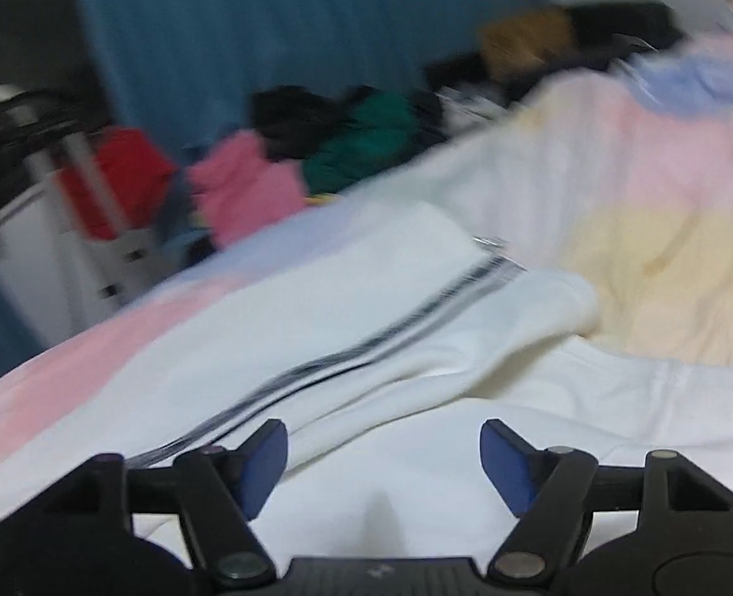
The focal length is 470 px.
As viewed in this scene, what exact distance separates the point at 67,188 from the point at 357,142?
32.08 inches

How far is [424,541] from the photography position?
21.1 centimetres

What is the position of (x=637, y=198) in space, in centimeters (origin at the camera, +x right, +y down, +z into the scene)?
(24.8, -9.5, 37.9)

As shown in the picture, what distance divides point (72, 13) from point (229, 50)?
668 mm

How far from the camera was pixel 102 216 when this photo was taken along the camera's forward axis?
3.899 ft

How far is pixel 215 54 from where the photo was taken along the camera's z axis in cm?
134.7

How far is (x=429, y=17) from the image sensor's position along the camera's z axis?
1.432 meters

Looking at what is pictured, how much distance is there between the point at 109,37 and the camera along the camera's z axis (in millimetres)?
1189

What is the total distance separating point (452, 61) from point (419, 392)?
151.7 cm

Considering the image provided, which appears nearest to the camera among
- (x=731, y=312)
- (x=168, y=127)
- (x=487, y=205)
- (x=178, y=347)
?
(x=731, y=312)

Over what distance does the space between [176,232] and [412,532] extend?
135.3cm

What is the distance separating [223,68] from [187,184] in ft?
1.355

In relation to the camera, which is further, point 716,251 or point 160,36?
point 160,36

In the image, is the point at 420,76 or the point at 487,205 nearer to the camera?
the point at 487,205

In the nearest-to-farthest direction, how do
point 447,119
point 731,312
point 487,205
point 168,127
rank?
point 731,312, point 487,205, point 447,119, point 168,127

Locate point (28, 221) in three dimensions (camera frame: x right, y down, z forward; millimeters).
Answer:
(-1271, -303, 1439)

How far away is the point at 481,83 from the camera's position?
4.855 feet

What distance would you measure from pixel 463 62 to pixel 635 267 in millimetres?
1423

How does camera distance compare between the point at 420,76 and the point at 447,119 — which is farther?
the point at 420,76

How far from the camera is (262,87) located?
1.445 metres

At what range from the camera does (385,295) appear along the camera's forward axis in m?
0.391

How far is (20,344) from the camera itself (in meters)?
1.520

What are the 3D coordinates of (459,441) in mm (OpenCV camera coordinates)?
(52, 80, 256)
